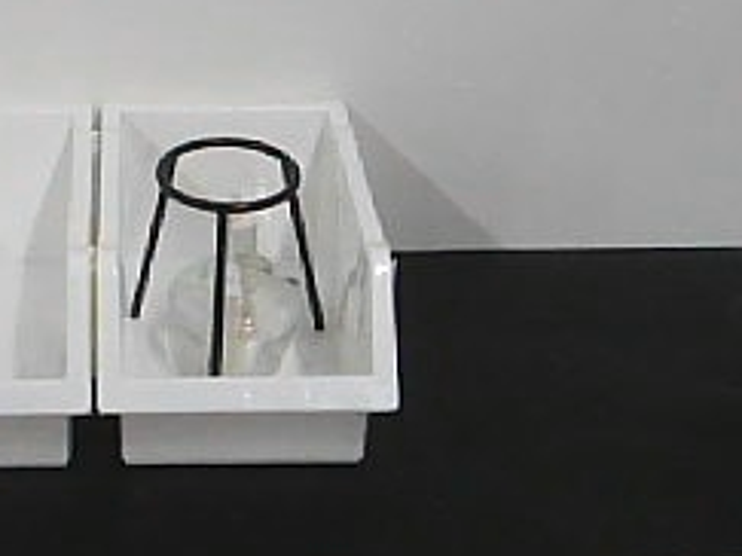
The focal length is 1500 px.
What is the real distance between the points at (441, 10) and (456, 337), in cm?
20.0
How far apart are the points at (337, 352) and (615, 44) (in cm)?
26.2
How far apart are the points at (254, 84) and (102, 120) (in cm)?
9.9
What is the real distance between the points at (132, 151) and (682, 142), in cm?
35.9
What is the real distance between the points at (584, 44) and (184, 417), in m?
0.361
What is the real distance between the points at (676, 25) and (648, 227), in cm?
14.5
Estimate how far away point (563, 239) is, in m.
0.994
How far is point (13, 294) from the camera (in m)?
0.951
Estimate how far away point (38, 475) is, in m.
0.798
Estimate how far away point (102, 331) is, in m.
0.776
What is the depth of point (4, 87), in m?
0.943
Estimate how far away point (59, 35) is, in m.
0.932
